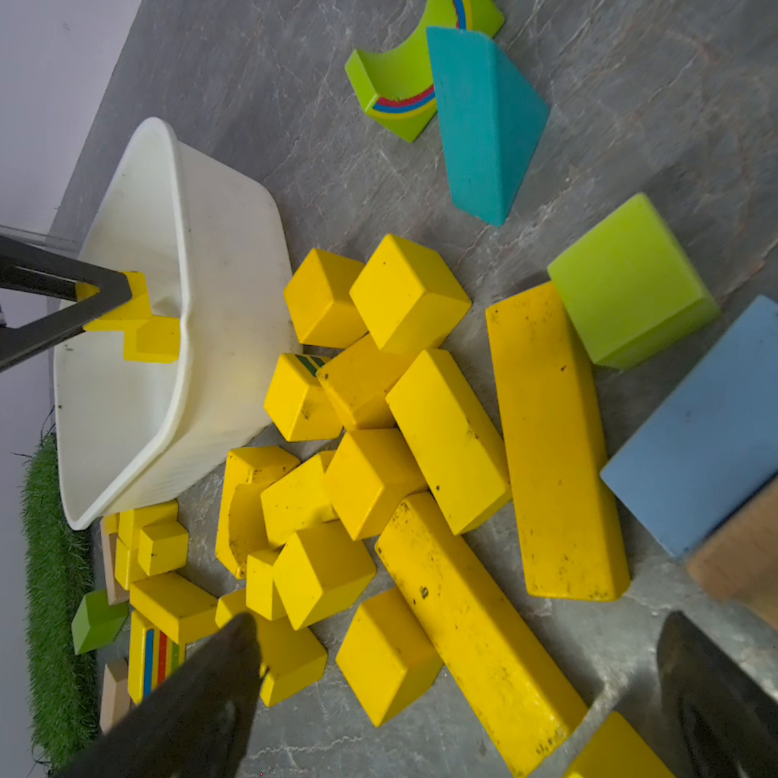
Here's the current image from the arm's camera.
Q: In a horizontally flipped print of this photo, which half, right or left, should you tell a friend to check for the blue block @ [773, 384]?
[A] left
[B] right
A: A
Q: Is the blue block @ [773, 384] lost if only the left half of the frame is kept?
[A] yes
[B] no
A: A
